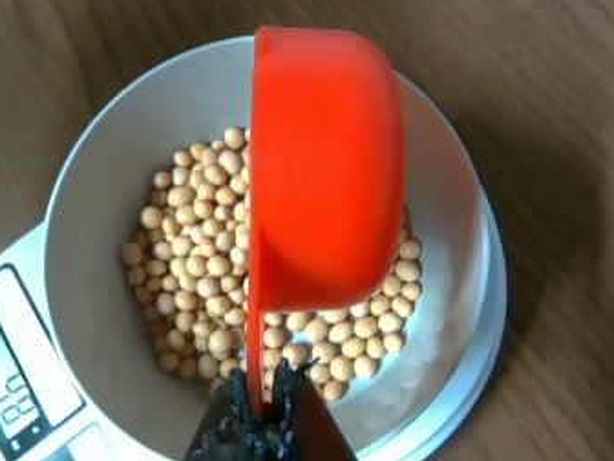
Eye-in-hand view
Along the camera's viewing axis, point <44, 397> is 21.6 cm out.
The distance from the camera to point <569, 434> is 21.4 cm.
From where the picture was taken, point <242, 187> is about 18.9 cm away.
